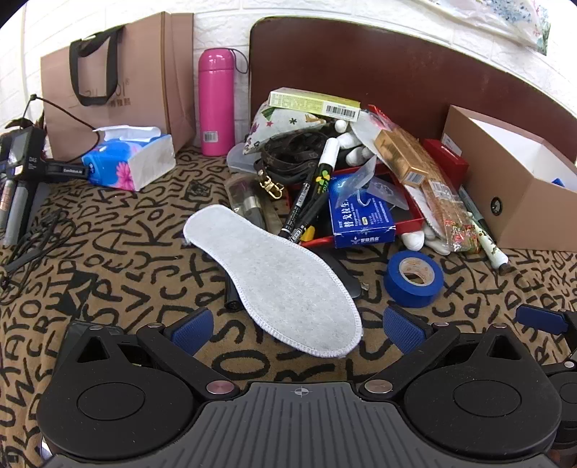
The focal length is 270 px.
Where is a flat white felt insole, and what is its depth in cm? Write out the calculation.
Location: (278, 277)
Endpoints: (243, 306), (309, 250)
Size in the image = √((309 - 243)² + (306 - 250)²) = 87 px
Actual size ≈ 7.4 cm
Depth = focal length × actual size / size in the image = 270 × 7.4 / 87 = 23.0 cm
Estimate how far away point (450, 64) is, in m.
0.357
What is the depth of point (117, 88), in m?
0.323
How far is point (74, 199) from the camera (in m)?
0.323
